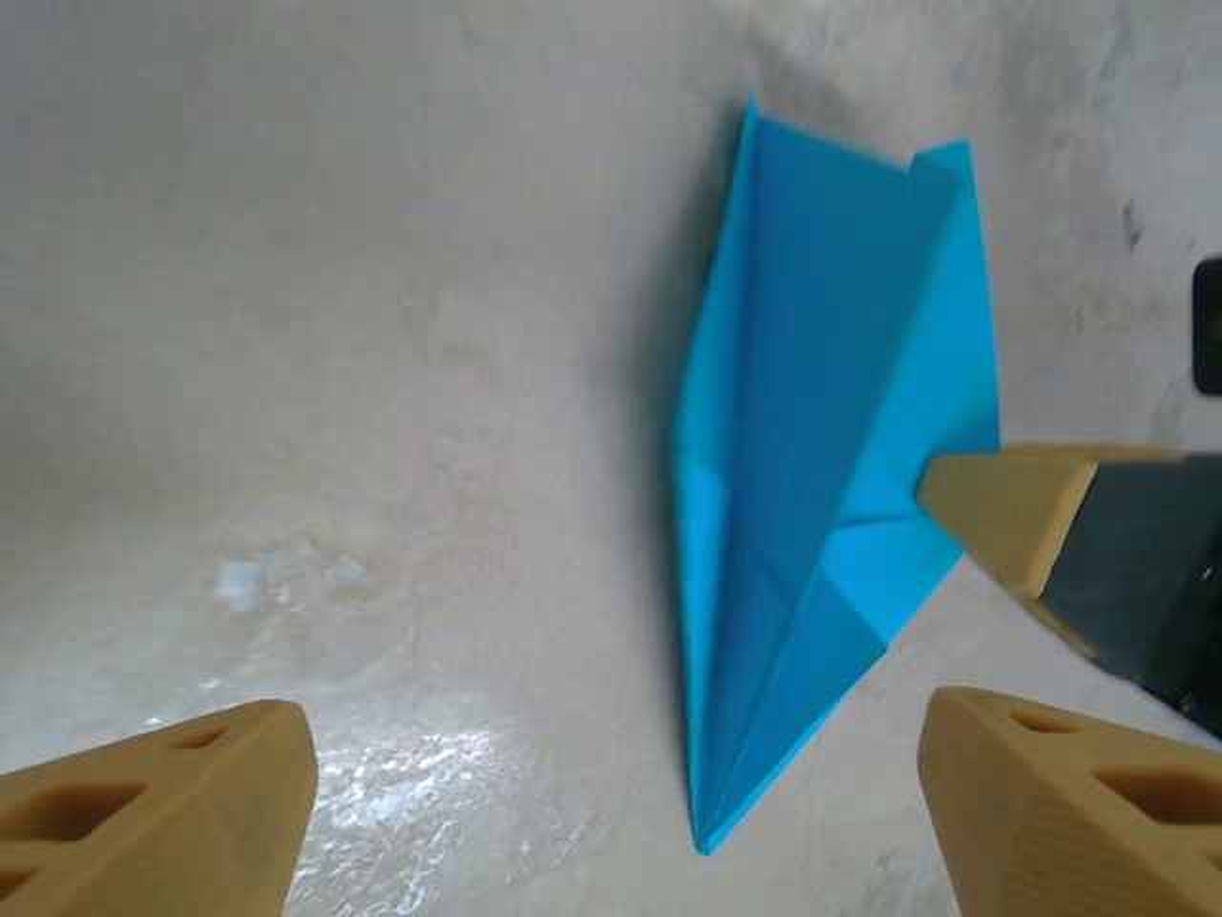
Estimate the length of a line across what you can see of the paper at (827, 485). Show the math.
Physical size ~ 16.5 cm
Edges: (775, 778), (885, 164)
Size in pixels = sqrt((885 - 775)**2 + (778 - 164)**2) = 624 px
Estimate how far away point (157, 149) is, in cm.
11.6
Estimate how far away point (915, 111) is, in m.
0.245
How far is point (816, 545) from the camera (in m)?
0.180
